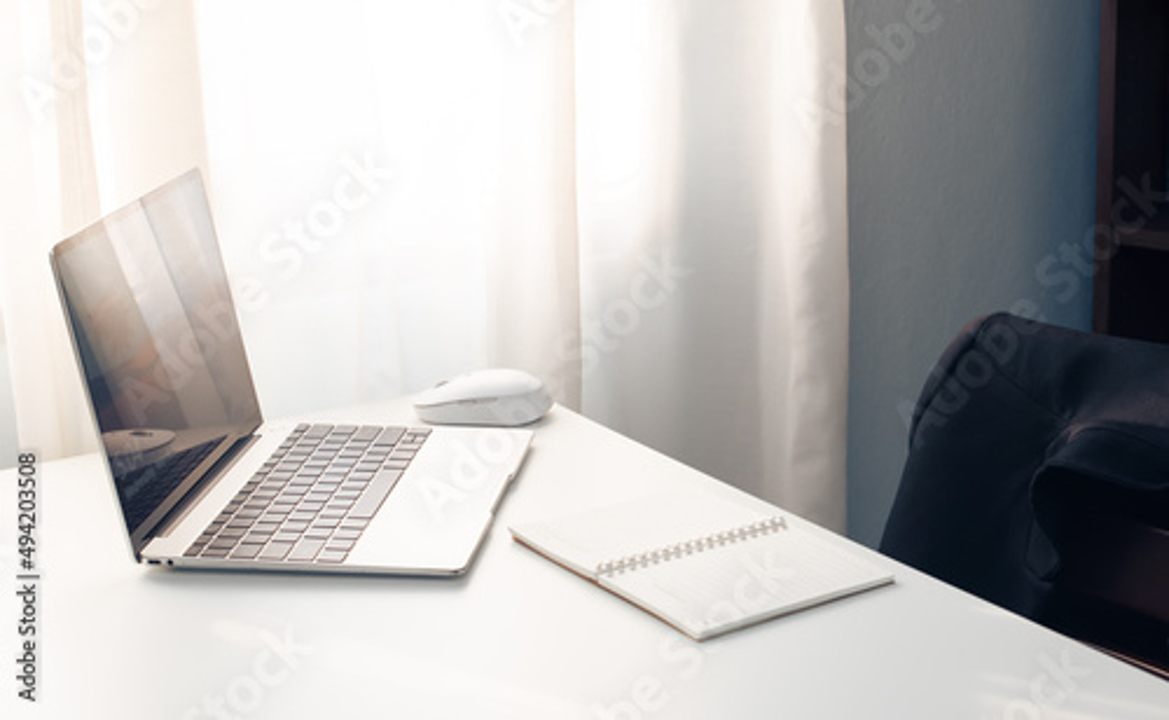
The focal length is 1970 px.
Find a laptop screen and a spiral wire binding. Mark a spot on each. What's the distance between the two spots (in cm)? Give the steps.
Laptop screen: at (155, 344), depth ≈ 124.3 cm
Spiral wire binding: at (693, 545), depth ≈ 118.6 cm
Gap across the image ≈ 35.8 cm
Depth gap = 124.3 - 118.6 = 5.7 cm
Distance = √(gap across the image² + depth gap²) = √(35.8² + 5.7²) = 36.3 cm
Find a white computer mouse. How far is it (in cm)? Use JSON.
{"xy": [485, 400], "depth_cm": 143.6}
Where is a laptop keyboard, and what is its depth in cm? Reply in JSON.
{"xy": [312, 496], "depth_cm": 127.3}
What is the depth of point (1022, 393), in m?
1.229
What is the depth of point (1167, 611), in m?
1.143
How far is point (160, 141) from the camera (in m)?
1.520
